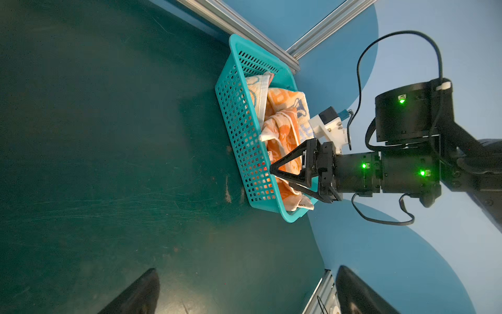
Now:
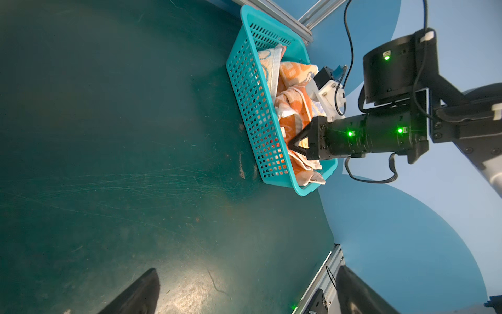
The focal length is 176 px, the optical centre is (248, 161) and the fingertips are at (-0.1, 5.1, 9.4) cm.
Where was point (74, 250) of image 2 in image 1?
[18, 294]
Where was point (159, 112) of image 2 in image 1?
[140, 132]
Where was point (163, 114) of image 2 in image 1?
[144, 135]
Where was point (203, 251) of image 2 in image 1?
[180, 286]
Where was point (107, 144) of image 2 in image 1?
[76, 167]
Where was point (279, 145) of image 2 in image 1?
[266, 169]
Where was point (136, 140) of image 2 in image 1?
[111, 162]
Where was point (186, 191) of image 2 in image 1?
[165, 218]
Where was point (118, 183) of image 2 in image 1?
[84, 211]
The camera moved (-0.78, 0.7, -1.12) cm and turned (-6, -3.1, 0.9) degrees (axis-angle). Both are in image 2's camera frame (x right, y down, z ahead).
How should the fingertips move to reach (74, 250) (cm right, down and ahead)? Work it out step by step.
Match in image 1: (18, 294)
Lens distortion: small, but non-square pixels can throw off triangulation
Estimated depth: about 18.8 cm
Right of the camera: about -18.7 cm
Down from the camera: about 8.9 cm
From the fingertips = (right, down, depth) - fingertips = (-18.7, 8.9, 18.8) - (-0.1, 5.1, 9.4) = (-18.6, 3.8, 9.4) cm
Is that point where the fingertips would close? no
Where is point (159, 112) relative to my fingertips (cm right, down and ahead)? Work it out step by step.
Match in image 1: (140, 132)
Lens distortion: small
With the camera's turn undone = (140, 132) rotated by (6, 3.1, -0.9) degrees = (150, 116)
Shift in x = 150 - 159 = -9 px, too small to triangulate
Estimated depth: about 27.3 cm
Right of the camera: about -13.9 cm
Down from the camera: about -7.2 cm
From the fingertips = (right, down, depth) - fingertips = (-13.9, -7.2, 27.3) - (-0.1, 5.1, 9.4) = (-13.8, -12.3, 17.9) cm
Is that point where the fingertips would close? no
